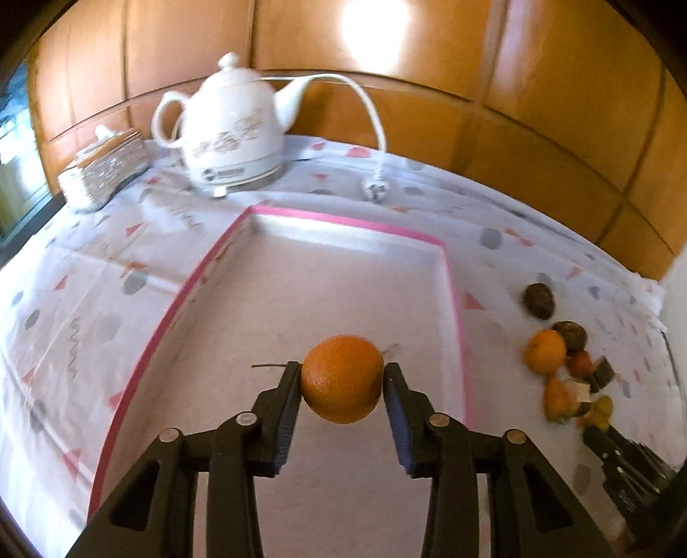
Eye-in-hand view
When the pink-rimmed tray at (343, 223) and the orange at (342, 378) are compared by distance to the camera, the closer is the orange.
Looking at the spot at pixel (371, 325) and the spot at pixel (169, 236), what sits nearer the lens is the spot at pixel (371, 325).
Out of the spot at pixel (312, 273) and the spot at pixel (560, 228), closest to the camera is the spot at pixel (312, 273).
